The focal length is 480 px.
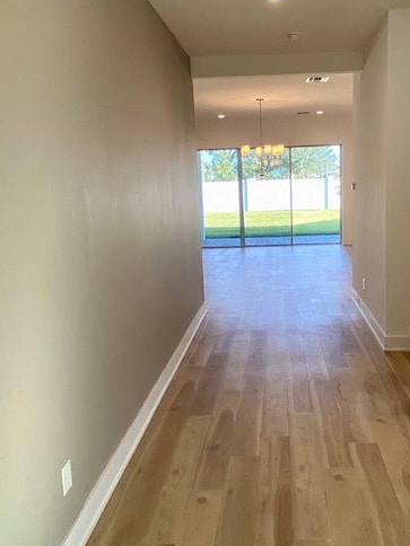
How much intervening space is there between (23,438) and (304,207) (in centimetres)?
1017

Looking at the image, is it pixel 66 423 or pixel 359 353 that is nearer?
pixel 66 423

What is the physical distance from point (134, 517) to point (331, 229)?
10135 millimetres

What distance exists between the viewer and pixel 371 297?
4.81 m

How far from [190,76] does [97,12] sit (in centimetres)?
275

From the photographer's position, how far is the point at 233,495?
92.2 inches

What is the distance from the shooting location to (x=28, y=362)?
1.69 meters

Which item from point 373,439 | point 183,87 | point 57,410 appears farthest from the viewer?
point 183,87

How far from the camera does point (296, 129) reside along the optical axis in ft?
33.9

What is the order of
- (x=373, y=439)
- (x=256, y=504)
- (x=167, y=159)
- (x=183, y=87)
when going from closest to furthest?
(x=256, y=504) → (x=373, y=439) → (x=167, y=159) → (x=183, y=87)

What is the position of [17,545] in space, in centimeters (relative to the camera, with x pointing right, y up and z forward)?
(-58, -86, 162)

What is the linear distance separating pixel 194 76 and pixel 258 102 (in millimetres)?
3350

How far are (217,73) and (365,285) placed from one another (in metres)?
2.76

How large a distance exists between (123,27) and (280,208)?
8798mm

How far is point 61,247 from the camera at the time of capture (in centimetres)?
194

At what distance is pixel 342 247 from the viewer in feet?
33.3

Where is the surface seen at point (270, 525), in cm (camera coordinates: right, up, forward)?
(29, -109, 211)

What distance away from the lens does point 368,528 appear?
6.64ft

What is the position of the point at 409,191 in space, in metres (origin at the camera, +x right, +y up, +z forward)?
(1.77, 0.71, 3.98)

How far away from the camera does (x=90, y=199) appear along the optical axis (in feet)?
7.42

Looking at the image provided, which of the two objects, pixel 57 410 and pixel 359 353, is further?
pixel 359 353

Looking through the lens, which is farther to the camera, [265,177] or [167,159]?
[265,177]

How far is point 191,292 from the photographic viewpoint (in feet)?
16.2
